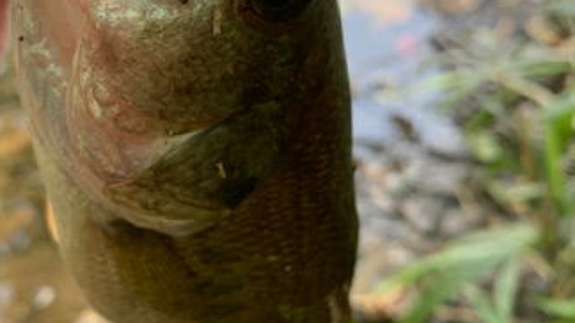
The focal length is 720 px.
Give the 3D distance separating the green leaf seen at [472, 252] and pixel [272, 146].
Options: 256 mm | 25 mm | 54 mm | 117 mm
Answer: 256 mm
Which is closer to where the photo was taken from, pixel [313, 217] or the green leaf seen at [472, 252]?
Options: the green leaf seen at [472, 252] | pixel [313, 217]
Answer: pixel [313, 217]
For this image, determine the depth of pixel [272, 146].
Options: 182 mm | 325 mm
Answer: 182 mm
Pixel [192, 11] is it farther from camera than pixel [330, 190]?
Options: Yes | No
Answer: No
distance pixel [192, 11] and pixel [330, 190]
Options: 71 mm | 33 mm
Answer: 71 mm
